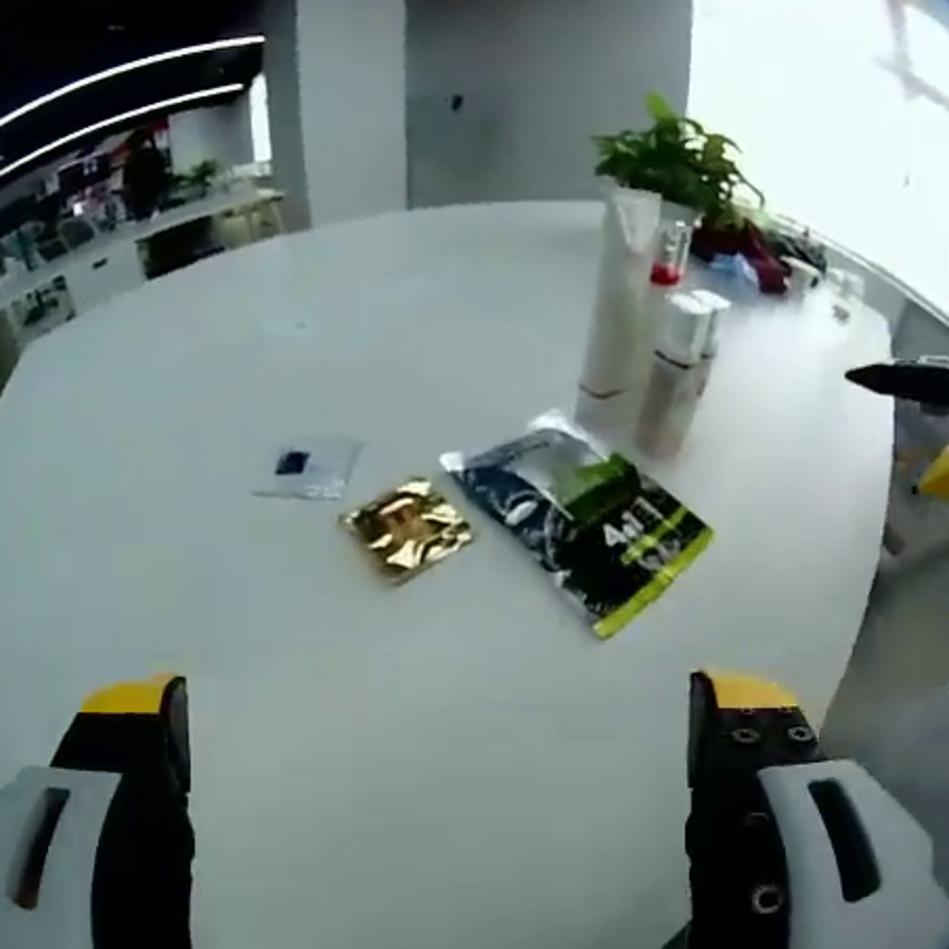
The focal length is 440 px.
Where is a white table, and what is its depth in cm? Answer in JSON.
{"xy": [237, 648], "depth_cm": 21.2}
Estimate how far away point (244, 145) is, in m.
3.674
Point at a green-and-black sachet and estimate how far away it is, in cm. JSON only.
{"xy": [598, 524], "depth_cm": 26.0}
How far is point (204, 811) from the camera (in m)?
0.147
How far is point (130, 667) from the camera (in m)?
0.197
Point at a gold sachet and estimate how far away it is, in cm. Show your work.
Pixel: (411, 526)
Edge pixels: (372, 553), (447, 503)
Apparent size = sqrt((447 - 372)**2 + (553 - 503)**2) = 90 px
True size ~ 5.7 cm
Distance from the camera = focal length * true size / apparent size = 440 * 5.7 / 90 = 27.9 cm
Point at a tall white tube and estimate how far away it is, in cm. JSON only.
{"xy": [619, 292], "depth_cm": 24.9}
